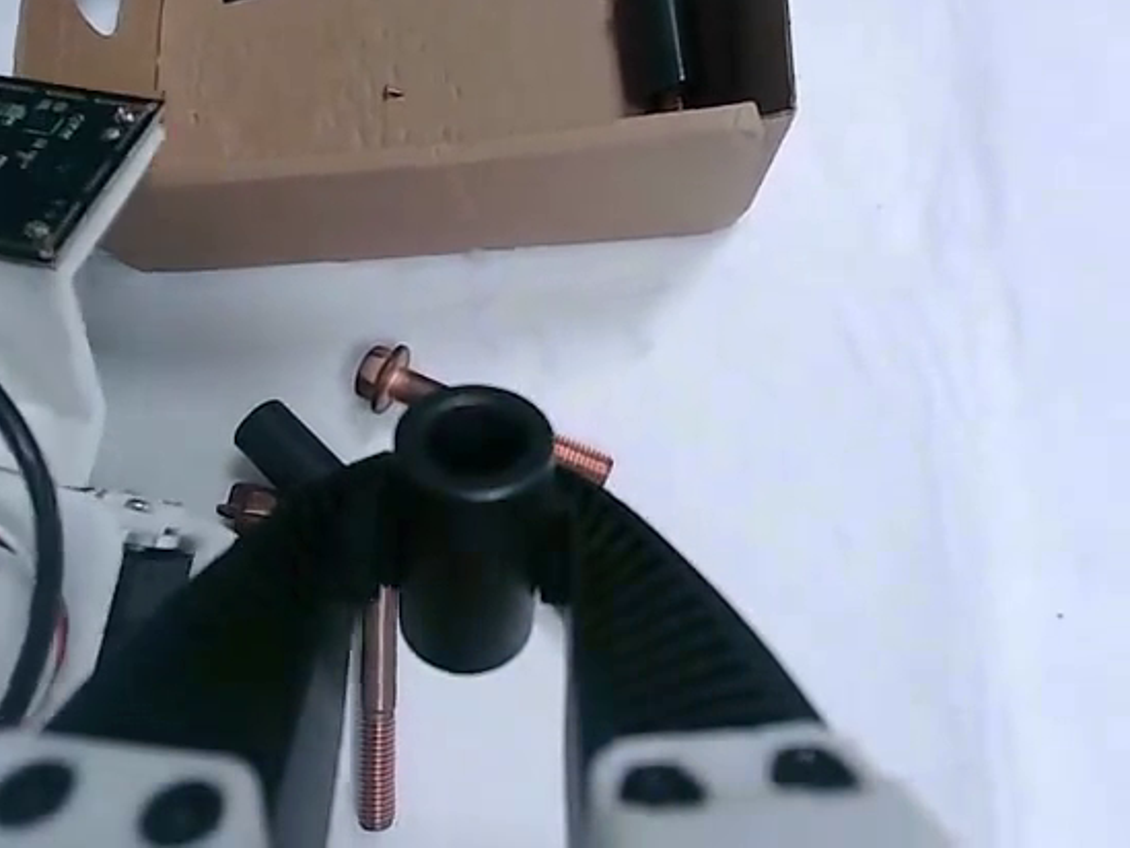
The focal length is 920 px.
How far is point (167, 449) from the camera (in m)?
0.28
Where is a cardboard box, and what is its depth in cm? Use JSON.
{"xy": [474, 9], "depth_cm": 29.8}
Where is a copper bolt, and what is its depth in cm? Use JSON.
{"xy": [383, 379], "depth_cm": 25.7}
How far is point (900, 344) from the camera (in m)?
0.25
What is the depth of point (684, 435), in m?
0.26
